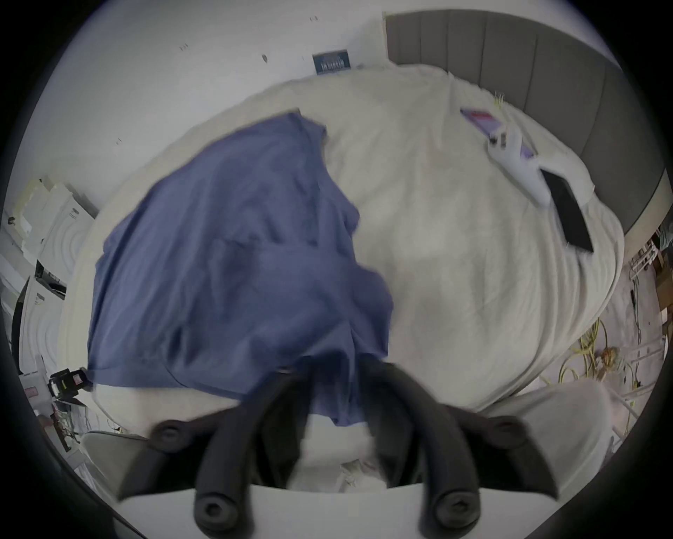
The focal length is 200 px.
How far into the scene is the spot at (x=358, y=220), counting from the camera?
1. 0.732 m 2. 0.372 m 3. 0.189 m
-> 3
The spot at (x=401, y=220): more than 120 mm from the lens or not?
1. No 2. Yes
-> 2
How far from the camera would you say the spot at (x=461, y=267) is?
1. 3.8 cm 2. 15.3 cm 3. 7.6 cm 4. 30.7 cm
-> 2
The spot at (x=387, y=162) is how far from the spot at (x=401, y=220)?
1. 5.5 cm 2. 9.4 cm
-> 2
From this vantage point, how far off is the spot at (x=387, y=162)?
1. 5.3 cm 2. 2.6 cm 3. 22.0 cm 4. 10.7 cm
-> 3
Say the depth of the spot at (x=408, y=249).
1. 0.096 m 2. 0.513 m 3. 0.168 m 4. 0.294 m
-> 3
